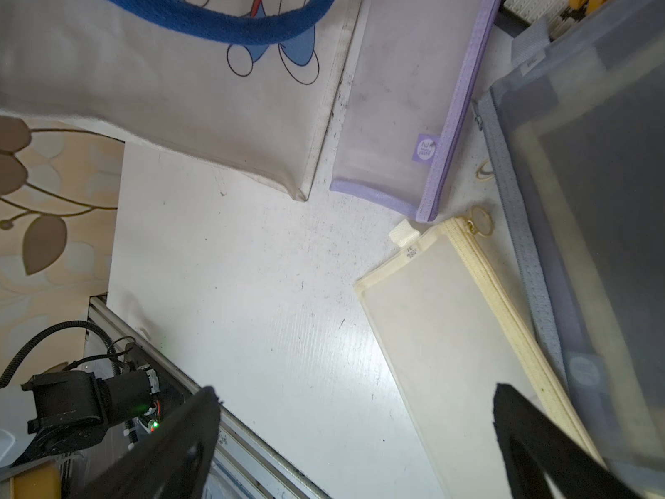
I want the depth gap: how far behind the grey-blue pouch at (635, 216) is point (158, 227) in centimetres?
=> 37.8 centimeters.
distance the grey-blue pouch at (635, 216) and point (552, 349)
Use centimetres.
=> 8.3 centimeters.
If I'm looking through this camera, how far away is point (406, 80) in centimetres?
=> 24.4 centimeters.
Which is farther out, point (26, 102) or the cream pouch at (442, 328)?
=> The cream pouch at (442, 328).
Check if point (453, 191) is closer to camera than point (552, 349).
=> No.
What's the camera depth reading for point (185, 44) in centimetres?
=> 20.0 centimeters.
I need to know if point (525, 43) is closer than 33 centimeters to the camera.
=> Yes.
